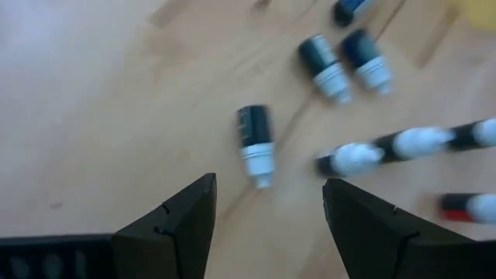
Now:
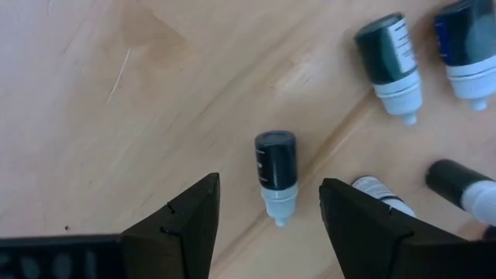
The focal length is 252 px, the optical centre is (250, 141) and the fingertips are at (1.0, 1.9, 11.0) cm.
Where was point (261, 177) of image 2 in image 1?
[245, 134]
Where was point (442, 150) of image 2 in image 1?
[372, 131]
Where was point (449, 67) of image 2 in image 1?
[357, 69]
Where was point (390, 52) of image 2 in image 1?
[317, 52]
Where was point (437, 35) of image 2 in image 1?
[344, 51]
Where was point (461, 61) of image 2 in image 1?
[360, 62]
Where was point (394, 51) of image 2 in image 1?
[319, 51]
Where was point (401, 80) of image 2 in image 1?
[327, 69]
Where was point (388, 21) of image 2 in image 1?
[315, 35]
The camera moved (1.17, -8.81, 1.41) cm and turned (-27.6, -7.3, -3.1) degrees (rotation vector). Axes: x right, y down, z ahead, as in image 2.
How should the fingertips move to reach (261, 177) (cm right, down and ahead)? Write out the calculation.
Same point in image 1: (245, 134)
Lens distortion: small
With the camera's turn undone = (245, 134) rotated by (27.6, 7.3, 3.1) degrees = (284, 0)
Shift in y = 0 - 177 = -177 px
Pixels from centre = 0 - 141 = -141 px
Depth = (focal length · move down - pixels from centre · move ahead) / shift = (252 · (-8.81) - (-141) · 1.41) / (-177) = (-2220.12 - (-198.81)) / (-177) = -2021.31 / (-177) = 11.4 cm
Right of the camera = (x - centre x) · depth / focal length = (261 - 250) · 11.4 / 252 = 0.5 cm
Down from the camera = (y - centre y) · depth / focal length = (177 - 141) · 11.4 / 252 = 1.6 cm
From the fingertips = (right, down, depth) - fingertips = (0.5, 1.6, 11.4) - (1.0, 1.9, 11.0) = (-0.5, -0.3, 0.4) cm
Between the fingers? maybe
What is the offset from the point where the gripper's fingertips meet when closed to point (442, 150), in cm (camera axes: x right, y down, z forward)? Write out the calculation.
Same point in image 1: (372, 131)
Lens distortion: small
With the camera's turn undone = (372, 131) rotated by (27.6, 7.3, 3.1) degrees = (442, -1)
Shift in y = -1 - 150 = -151 px
Pixels from centre = -1 - 141 = -142 px
Depth = (focal length · move down - pixels from centre · move ahead) / shift = (252 · (-8.81) - (-142) · 1.41) / (-151) = (-2220.12 - (-200.22)) / (-151) = -2019.9 / (-151) = 13.4 cm
Right of the camera ≈ 10.4 cm
Down from the camera ≈ 0.5 cm
From the fingertips = (right, down, depth) - fingertips = (10.4, 0.5, 13.4) - (1.0, 1.9, 11.0) = (9.4, -1.4, 2.4) cm
Between the fingers? no
